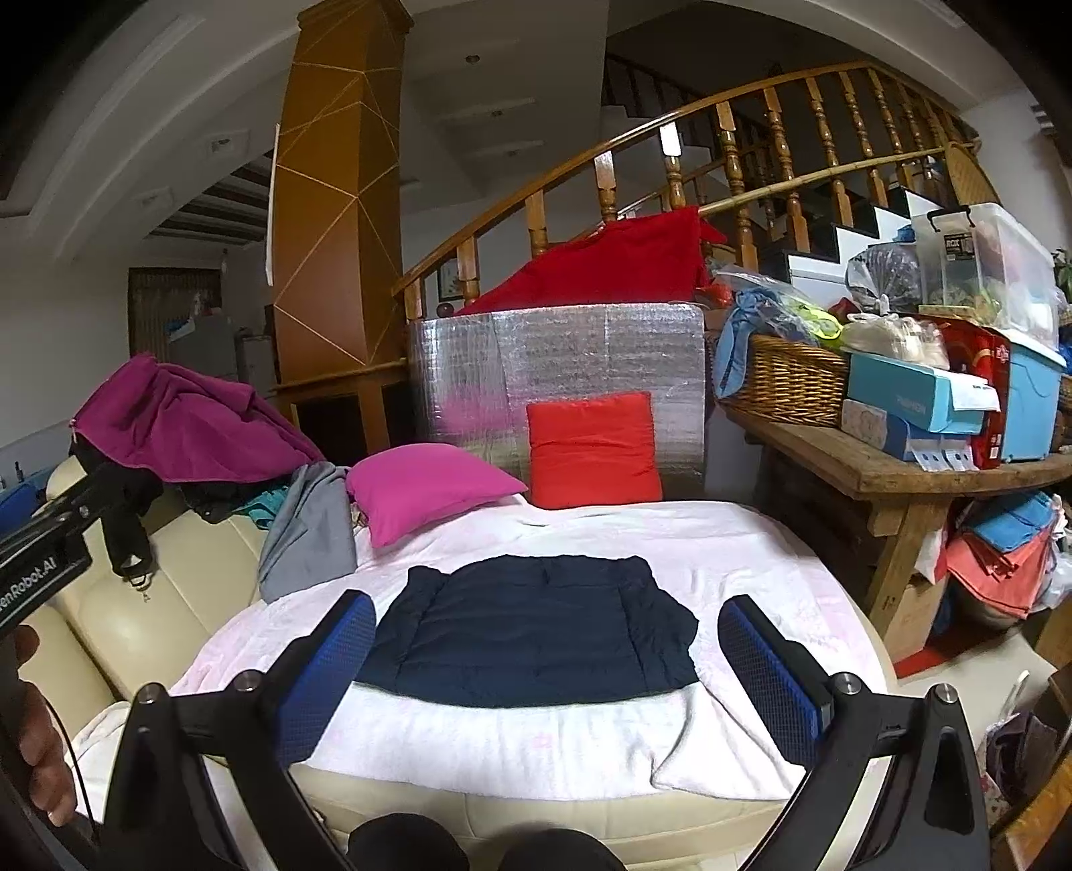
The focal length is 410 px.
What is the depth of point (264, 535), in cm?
85.9
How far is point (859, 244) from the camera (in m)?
1.080
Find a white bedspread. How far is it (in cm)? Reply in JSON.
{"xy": [701, 739], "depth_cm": 40.4}
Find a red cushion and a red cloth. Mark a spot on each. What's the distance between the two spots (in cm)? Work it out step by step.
Red cushion: at (593, 449), depth ≈ 126.6 cm
Red cloth: at (634, 258), depth ≈ 119.3 cm
Difference across the image ≈ 63.9 cm
Depth difference = 126.6 - 119.3 = 7.3 cm
Total distance = sqrt(difference across the image^2 + depth difference^2) = sqrt(63.9^2 + 7.3^2) = 64.3 cm
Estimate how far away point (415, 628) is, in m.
0.596
